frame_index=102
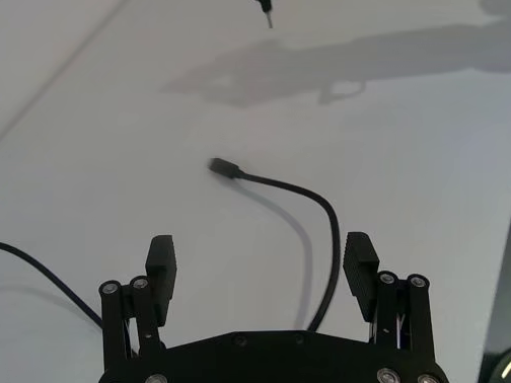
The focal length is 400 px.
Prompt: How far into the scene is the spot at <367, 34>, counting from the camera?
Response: 473 mm.

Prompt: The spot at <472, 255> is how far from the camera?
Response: 283 mm.

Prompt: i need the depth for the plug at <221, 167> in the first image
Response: 390 mm.

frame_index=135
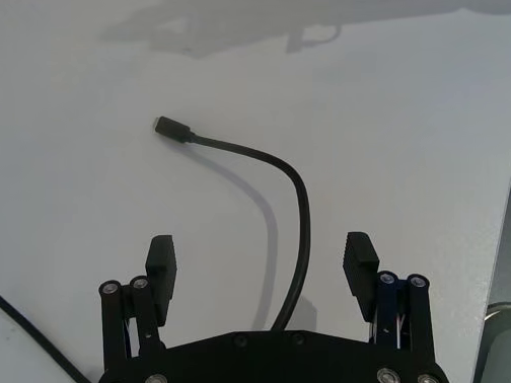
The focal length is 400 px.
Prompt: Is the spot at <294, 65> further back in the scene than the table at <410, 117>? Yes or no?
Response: Yes.

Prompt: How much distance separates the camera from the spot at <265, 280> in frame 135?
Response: 248 mm.

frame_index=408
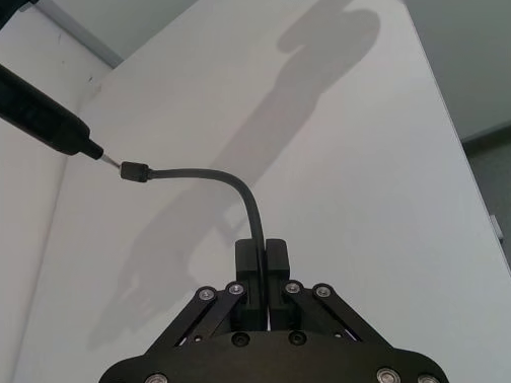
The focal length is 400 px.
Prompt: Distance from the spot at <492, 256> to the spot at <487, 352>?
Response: 57 mm.

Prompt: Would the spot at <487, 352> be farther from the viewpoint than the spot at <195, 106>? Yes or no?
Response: No.

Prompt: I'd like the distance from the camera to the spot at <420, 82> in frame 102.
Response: 404 mm.

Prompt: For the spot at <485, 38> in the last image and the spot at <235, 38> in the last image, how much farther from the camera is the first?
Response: 151 mm.

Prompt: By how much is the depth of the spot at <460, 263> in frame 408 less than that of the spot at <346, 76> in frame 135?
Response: 86 mm.

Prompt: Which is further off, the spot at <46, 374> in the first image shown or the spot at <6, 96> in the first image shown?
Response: The spot at <6, 96> in the first image shown.

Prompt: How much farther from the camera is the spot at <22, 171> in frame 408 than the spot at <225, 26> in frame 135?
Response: 232 mm.

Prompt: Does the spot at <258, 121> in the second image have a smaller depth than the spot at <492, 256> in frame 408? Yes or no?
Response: No.

